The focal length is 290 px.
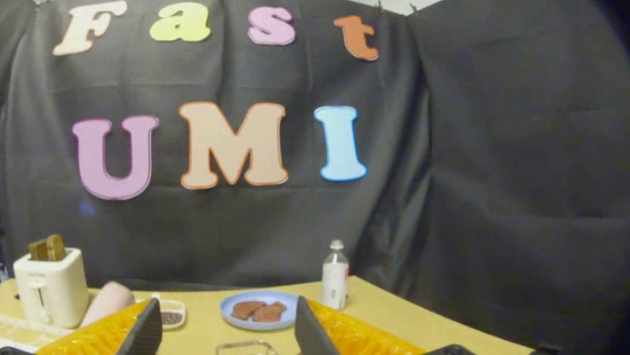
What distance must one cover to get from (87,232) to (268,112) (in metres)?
0.808

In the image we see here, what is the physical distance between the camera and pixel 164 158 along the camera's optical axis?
855 mm

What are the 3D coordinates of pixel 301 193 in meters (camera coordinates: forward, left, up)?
(1.062, 0.049, -0.068)

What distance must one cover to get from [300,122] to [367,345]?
1.047 m

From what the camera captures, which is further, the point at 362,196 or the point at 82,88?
the point at 362,196

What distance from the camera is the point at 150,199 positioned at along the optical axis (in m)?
0.825

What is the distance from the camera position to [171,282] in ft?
2.761

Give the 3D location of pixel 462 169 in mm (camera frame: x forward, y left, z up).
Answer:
(1113, -630, 43)

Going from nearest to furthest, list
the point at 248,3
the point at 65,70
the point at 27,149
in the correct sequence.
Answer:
the point at 27,149, the point at 65,70, the point at 248,3

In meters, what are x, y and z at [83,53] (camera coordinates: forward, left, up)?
(0.720, 0.798, 0.555)

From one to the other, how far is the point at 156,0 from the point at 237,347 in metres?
1.354

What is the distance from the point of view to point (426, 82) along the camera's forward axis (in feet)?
4.342

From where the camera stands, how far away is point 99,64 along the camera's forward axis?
753 mm

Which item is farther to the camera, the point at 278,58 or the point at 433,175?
the point at 433,175

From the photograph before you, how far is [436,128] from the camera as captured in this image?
4.148 feet

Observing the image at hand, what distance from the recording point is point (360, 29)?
1280 mm

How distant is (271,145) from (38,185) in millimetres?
849

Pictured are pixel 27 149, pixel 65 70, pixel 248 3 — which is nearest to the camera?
pixel 27 149

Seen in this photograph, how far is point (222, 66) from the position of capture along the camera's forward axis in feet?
3.172

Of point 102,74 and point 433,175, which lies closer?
point 102,74

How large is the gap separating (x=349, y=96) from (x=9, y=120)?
134.4cm

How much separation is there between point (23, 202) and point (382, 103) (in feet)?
4.942

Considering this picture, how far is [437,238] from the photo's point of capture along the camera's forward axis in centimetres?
116.3
